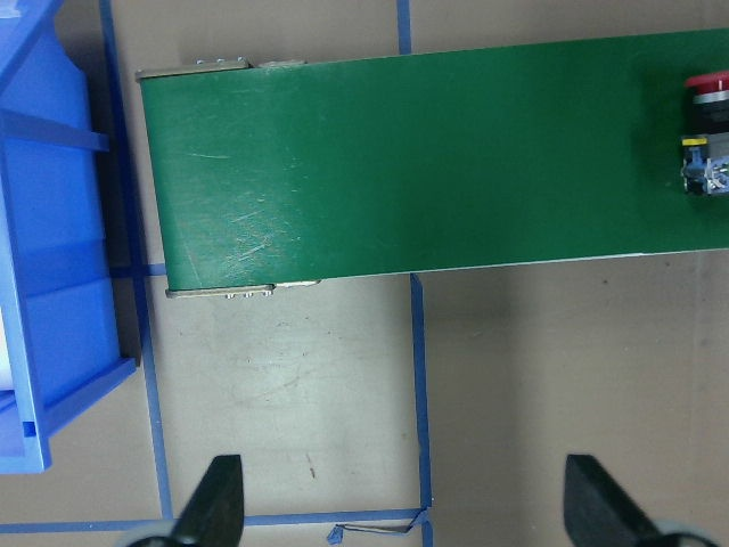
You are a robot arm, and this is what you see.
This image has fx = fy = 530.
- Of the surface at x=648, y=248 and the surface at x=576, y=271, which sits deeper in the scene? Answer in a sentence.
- Given the surface at x=648, y=248 and the surface at x=576, y=271, the farther one from the lens is the surface at x=576, y=271.
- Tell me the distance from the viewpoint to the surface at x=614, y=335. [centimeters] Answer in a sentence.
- Looking through the camera, the surface at x=614, y=335 is about 45.7 cm away.
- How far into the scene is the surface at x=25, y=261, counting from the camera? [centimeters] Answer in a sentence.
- Seen from the camera, the surface at x=25, y=261 lies at a depth of 34.1 cm.
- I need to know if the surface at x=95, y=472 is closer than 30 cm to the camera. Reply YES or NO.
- NO.
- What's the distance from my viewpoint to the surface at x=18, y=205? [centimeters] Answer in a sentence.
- From where the picture was taken, the surface at x=18, y=205 is about 33.7 cm away.
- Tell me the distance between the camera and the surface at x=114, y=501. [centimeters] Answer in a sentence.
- The surface at x=114, y=501 has a depth from the camera of 49.0 cm.
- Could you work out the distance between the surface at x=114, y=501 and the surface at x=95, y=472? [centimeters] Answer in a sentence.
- Between the surface at x=114, y=501 and the surface at x=95, y=472, the distance is 3.3 cm.
